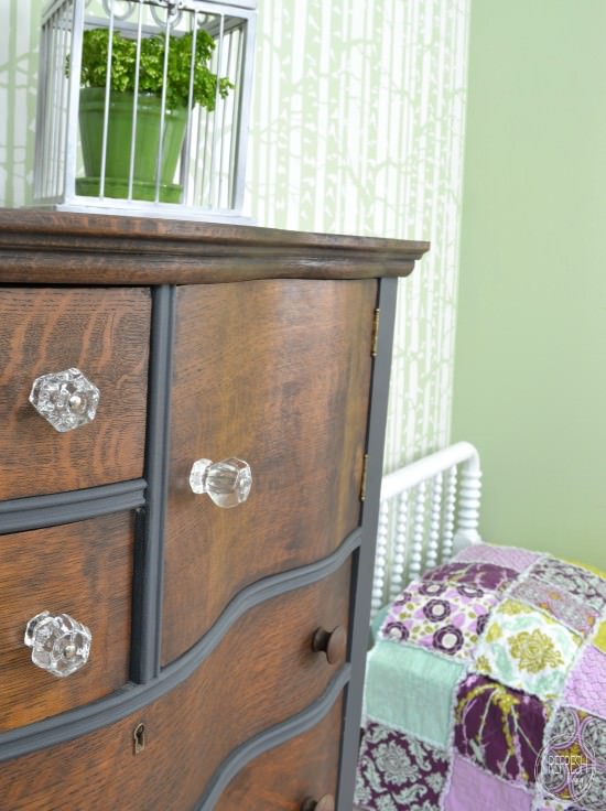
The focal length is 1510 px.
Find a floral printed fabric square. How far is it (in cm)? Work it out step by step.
Pixel: (440, 616)
Opposite edges: (385, 620), (496, 604)
Span in the image = sqrt((496 - 385)^2 + (620 - 604)^2) = 112 px
Physical span ≈ 17.0 cm
Depth = focal length * physical span / span in the image = 1510 * 17.0 / 112 = 229.2 cm
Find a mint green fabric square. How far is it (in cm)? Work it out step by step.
Pixel: (411, 690)
Opposite edges: (371, 650), (451, 730)
Span in the image = sqrt((451 - 371)^2 + (730 - 650)^2) = 113 px
Physical span ≈ 16.4 cm
Depth = focal length * physical span / span in the image = 1510 * 16.4 / 113 = 219.2 cm
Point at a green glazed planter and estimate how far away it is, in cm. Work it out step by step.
Pixel: (123, 146)
Opposite edges: (83, 88), (175, 202)
Span in the image = sqrt((175 - 83)^2 + (202 - 88)^2) = 146 px
Physical span ≈ 13.6 cm
Depth = focal length * physical span / span in the image = 1510 * 13.6 / 146 = 140.7 cm
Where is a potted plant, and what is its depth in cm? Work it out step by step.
Pixel: (143, 109)
Opposite edges: (110, 195), (170, 36)
Span in the image = sqrt((170 - 110)^2 + (195 - 36)^2) = 170 px
Physical span ≈ 15.7 cm
Depth = focal length * physical span / span in the image = 1510 * 15.7 / 170 = 139.5 cm
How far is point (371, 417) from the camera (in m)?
1.502
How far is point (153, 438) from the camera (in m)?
1.135
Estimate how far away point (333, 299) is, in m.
1.379
